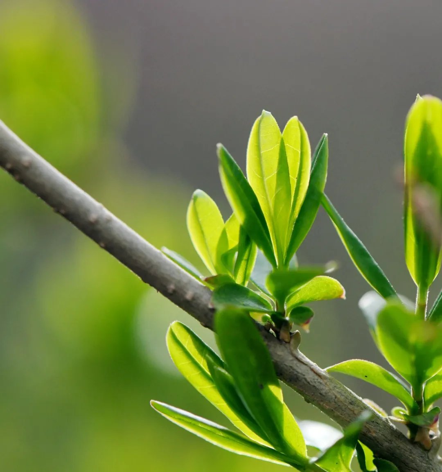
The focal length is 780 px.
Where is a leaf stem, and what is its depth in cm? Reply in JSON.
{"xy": [422, 301], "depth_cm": 15.5}
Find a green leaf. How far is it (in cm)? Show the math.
Position in the image: (257, 380)
Endpoints: (223, 309), (299, 462)
Span in the image = √((299 − 223)² + (462 − 309)²) = 171 px
Actual span ≈ 3.2 cm
Depth = focal length × actual span / span in the image = 780 × 3.2 / 171 = 14.6 cm
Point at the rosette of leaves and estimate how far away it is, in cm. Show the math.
Position in the image: (264, 228)
Endpoints: (257, 318), (272, 116)
Span in the image = √((272 − 257)² + (318 − 116)²) = 203 px
Actual span ≈ 4.2 cm
Depth = focal length × actual span / span in the image = 780 × 4.2 / 203 = 16.1 cm
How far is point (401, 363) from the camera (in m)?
0.142
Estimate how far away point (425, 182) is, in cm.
14.7
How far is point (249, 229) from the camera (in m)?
0.158
